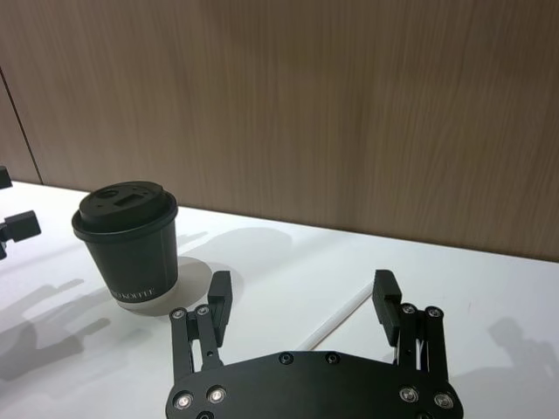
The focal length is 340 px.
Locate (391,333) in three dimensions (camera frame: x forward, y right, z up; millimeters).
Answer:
(145, 47, -53)

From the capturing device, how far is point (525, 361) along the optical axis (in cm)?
27.9

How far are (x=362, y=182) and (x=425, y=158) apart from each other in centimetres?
7.6

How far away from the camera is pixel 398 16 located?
1.070 feet

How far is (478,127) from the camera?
0.350 m

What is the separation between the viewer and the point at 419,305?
33.4 centimetres

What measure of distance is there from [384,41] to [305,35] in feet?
0.270

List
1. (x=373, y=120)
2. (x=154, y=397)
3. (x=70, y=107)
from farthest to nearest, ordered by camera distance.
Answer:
(x=70, y=107) > (x=373, y=120) > (x=154, y=397)

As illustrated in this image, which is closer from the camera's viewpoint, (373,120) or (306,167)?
(373,120)

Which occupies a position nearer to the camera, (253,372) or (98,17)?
(253,372)

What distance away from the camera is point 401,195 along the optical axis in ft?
1.347

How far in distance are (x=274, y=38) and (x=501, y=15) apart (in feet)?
0.706

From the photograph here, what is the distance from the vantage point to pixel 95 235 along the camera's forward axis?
27.2cm

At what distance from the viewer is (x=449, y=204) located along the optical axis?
398 millimetres

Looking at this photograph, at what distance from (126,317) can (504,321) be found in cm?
35.4

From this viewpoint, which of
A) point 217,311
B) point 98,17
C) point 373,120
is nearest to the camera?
point 217,311

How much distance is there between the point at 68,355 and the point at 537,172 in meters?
0.479

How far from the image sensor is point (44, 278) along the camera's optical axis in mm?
376

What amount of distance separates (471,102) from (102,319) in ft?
1.367

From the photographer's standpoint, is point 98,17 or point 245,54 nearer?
point 245,54

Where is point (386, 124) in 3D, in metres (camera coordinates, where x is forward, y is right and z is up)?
(0.377, 0.116, 0.094)

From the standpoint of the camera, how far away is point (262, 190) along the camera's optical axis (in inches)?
18.48

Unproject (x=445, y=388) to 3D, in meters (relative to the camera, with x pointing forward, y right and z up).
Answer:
(0.104, 0.050, -0.055)
